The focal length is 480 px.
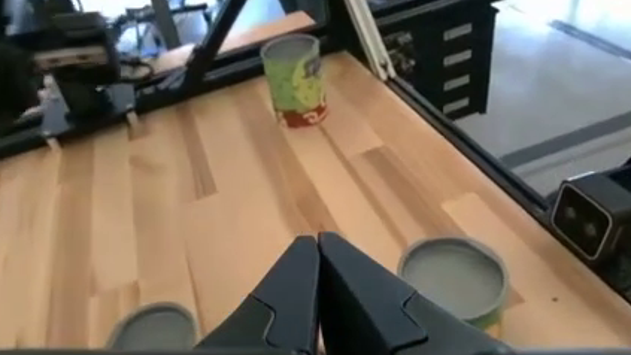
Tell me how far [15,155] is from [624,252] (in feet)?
2.124

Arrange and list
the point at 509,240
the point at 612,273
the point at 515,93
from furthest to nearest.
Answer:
1. the point at 515,93
2. the point at 509,240
3. the point at 612,273

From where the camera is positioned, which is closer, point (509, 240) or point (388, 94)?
point (509, 240)

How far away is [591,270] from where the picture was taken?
35.7 cm

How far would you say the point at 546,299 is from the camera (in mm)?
344

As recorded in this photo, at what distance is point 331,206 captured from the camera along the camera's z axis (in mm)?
443

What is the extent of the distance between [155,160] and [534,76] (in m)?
1.993

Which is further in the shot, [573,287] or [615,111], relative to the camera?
[615,111]

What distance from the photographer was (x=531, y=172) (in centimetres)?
167.2

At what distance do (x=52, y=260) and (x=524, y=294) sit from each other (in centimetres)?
39.9

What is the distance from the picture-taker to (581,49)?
226.8 centimetres

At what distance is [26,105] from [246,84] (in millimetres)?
362

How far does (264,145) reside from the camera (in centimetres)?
53.1

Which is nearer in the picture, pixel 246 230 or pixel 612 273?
pixel 612 273

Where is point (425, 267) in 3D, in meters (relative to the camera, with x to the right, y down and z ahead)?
(0.068, 0.057, 0.313)

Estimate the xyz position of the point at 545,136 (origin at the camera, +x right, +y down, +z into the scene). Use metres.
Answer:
(0.817, -0.148, 1.813)

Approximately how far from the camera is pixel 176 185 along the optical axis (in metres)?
0.497

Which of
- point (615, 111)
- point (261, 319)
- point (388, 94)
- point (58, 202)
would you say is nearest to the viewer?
point (261, 319)

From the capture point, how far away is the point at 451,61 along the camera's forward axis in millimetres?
753

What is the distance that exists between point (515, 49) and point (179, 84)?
6.881ft

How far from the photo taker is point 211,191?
1.579ft

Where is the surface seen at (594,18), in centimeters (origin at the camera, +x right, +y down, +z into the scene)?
(135.8, -78.1, 248.2)

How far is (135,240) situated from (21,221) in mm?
150
